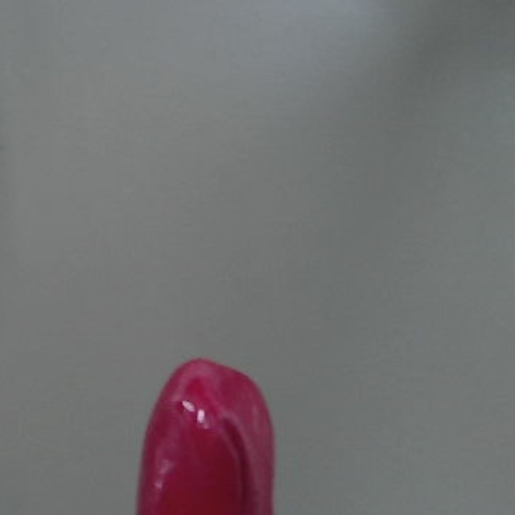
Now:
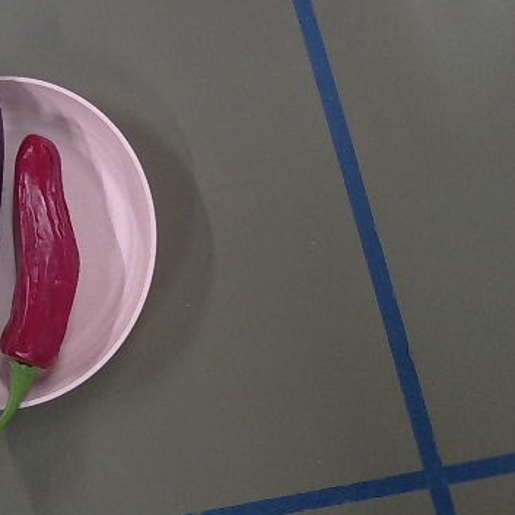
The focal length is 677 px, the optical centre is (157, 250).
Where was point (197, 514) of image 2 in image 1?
out of view
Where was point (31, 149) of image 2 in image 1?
out of view
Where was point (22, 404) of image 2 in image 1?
out of view
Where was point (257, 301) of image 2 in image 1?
out of view
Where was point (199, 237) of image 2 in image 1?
out of view
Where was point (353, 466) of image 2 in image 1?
out of view
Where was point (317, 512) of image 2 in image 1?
out of view
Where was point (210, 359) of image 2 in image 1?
out of view
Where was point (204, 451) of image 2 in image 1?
out of view
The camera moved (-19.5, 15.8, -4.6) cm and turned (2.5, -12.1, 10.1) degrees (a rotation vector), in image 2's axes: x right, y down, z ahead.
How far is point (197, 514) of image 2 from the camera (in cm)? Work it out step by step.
Match in image 1: out of view, so can't triangulate
Estimated depth ≈ 39.7 cm
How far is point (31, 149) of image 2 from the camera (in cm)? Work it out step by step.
Match in image 1: out of view, so can't triangulate
Estimated depth ≈ 40.2 cm
